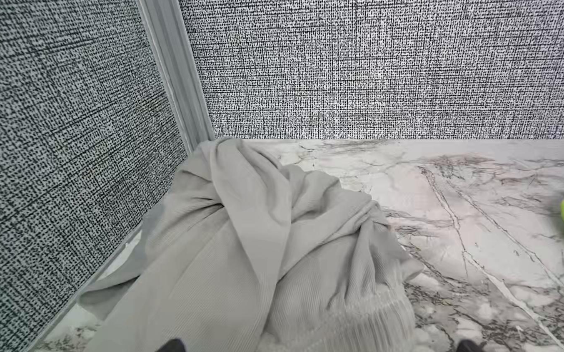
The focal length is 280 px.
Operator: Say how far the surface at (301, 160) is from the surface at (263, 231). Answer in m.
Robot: Approximately 0.265 metres.
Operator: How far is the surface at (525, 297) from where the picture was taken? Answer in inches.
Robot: Looks like 7.7 inches.
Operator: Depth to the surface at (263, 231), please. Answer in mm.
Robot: Looks like 161 millimetres.
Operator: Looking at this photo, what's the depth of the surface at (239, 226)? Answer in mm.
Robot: That's 164 millimetres.
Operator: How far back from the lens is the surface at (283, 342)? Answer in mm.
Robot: About 139 millimetres from the camera.
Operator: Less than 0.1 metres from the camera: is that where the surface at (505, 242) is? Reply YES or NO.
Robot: NO
